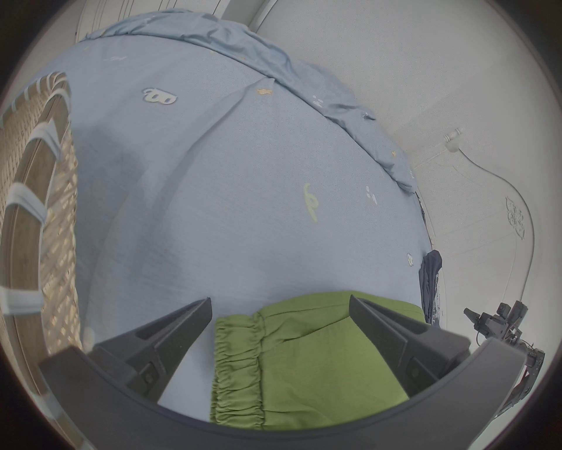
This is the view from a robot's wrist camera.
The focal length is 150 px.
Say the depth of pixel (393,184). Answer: roughly 0.490 m
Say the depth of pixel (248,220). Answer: roughly 0.125 m
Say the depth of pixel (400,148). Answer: roughly 0.617 m
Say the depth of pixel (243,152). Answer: roughly 0.149 m
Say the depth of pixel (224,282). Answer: roughly 0.098 m
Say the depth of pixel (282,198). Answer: roughly 0.154 m
